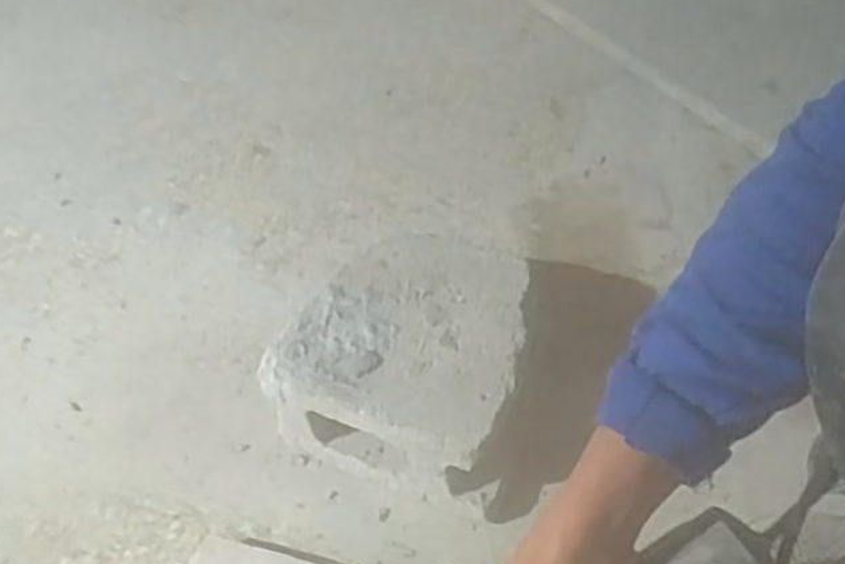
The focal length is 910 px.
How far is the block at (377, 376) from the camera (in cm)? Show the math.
Endpoints: (426, 234), (373, 480)
Real size ≈ 20.4 cm
Size in pixels = √((426 − 373)² + (480 − 234)²) = 252 px
Depth = focal length × real size / size in pixels = 910 × 20.4 / 252 = 73.7 cm
